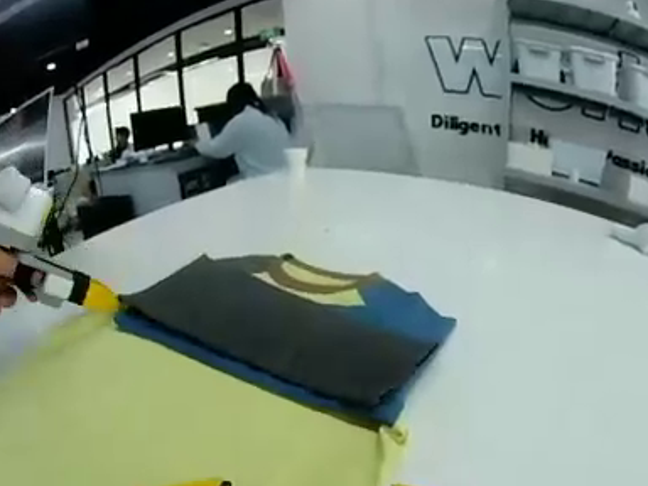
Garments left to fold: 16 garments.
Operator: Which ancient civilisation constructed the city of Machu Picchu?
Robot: The Inca civilisation
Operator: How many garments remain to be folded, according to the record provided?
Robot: There are 16 garments left to fold.
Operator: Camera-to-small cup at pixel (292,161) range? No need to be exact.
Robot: The small cup at pixel (292,161) sits about 1.1 m away.
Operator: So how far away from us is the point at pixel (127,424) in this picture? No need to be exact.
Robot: It's 0.2 m away.
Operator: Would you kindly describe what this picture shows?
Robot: A folded dark grey and blue garment lies on a table beside yellow fabric, with a gripper tip at the left and a person seated at a desk in the background.
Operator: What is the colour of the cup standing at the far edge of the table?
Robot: White
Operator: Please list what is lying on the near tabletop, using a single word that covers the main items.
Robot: Clothing
